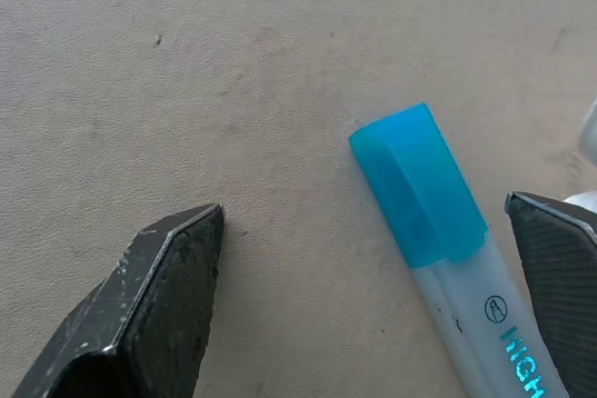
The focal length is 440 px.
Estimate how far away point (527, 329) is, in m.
0.107
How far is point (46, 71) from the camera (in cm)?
9.6
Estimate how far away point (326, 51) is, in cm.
12.0
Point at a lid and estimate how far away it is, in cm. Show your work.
Position in the image: (407, 162)
Endpoints: (385, 117), (455, 263)
Span in pixels = √((455 − 385)² + (263 − 117)²) = 162 px
Real span ≈ 3.9 cm
Distance = focal length × real span / span in pixels = 440 × 3.9 / 162 = 10.6 cm
